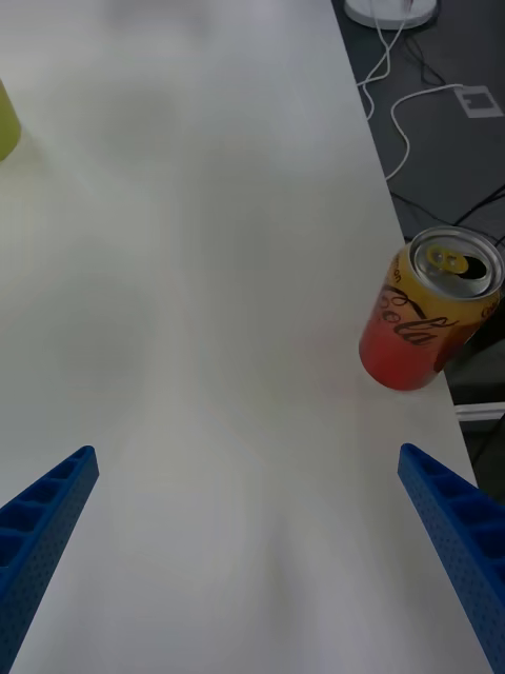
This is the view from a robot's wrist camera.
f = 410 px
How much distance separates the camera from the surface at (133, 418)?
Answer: Roughly 330 mm.
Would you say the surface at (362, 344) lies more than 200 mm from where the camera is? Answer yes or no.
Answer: Yes.
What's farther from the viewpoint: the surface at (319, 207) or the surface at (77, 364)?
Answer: The surface at (319, 207).
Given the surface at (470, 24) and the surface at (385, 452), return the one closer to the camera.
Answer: The surface at (385, 452).
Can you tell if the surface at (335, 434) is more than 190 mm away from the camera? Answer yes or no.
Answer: Yes.
